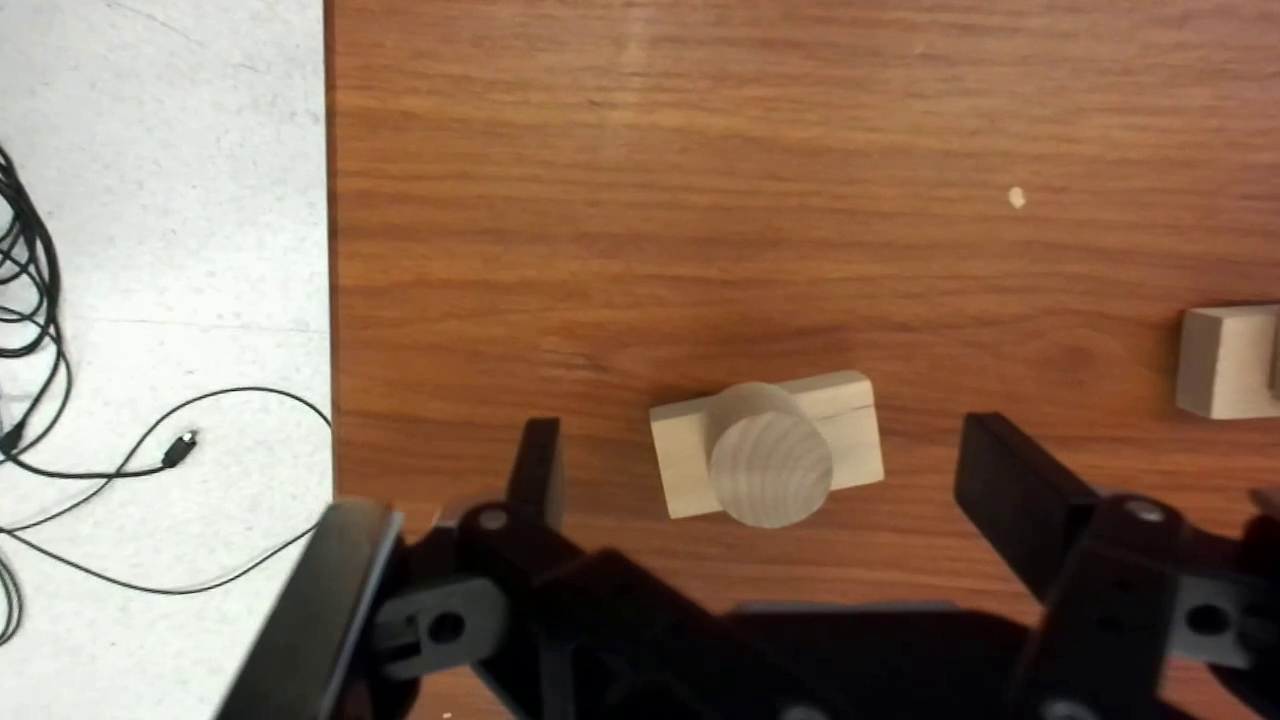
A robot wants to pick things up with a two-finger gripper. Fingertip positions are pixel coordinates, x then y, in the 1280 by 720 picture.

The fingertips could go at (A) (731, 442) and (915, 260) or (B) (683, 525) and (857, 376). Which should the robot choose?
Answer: B

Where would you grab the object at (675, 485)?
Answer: [[715, 321], [765, 554]]

